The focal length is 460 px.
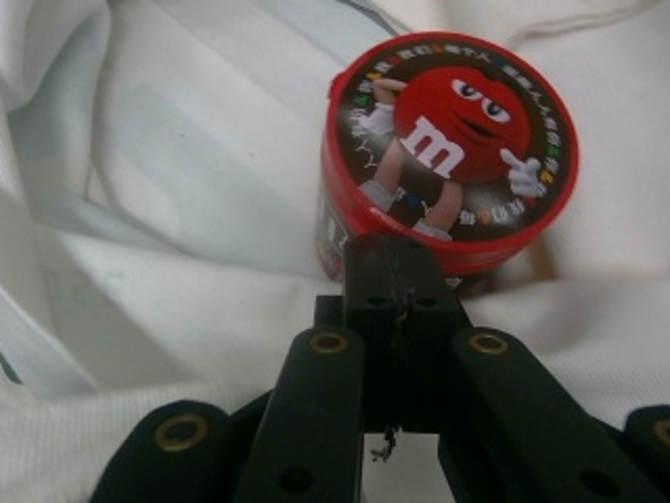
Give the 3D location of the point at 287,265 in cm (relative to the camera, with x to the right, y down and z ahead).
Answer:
(-1.8, 0.5, 17.6)

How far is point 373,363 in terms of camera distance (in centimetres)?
7.9

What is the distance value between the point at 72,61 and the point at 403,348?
0.595 feet

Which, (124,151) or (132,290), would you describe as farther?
(124,151)

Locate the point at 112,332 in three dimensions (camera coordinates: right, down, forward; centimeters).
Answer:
(-7.3, 2.6, 14.9)

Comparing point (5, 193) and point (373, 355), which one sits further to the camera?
point (5, 193)

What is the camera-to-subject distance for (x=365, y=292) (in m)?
0.080

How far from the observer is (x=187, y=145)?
191 mm

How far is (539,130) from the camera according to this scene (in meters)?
0.112

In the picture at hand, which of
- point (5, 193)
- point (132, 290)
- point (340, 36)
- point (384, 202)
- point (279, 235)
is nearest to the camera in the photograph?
point (384, 202)

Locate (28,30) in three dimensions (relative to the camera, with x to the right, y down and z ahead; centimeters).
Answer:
(-10.3, -7.4, 15.2)

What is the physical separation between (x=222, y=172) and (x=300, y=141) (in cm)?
3.6

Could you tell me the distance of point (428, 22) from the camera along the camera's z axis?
0.664 ft

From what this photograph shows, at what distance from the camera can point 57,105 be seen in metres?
0.173

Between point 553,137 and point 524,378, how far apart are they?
73 mm

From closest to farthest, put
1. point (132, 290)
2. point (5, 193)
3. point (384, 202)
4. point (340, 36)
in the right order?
point (384, 202), point (5, 193), point (132, 290), point (340, 36)

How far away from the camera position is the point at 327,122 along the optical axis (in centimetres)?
11.1

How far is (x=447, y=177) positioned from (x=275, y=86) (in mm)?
126

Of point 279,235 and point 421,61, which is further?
point 279,235

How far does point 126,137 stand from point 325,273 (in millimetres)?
103

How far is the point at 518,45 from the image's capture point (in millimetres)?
161

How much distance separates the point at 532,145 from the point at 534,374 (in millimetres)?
66

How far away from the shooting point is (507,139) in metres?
0.110
